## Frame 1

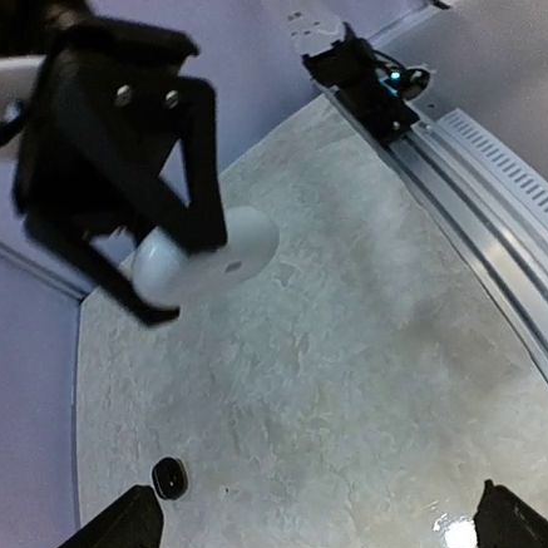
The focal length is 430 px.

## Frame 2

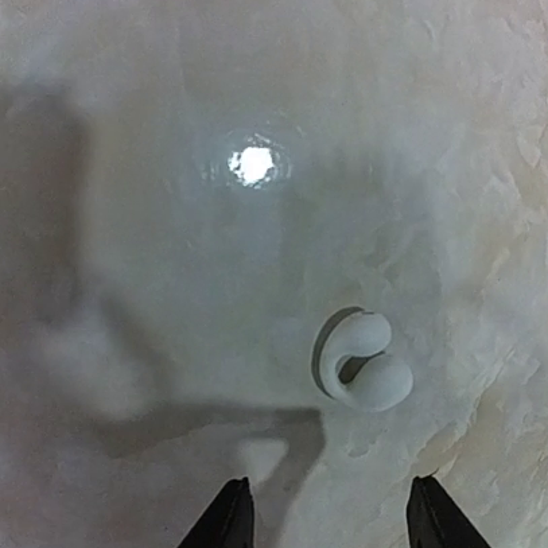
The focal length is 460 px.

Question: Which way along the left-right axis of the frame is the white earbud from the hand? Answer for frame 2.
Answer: right

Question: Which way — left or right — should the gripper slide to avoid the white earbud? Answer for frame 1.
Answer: right

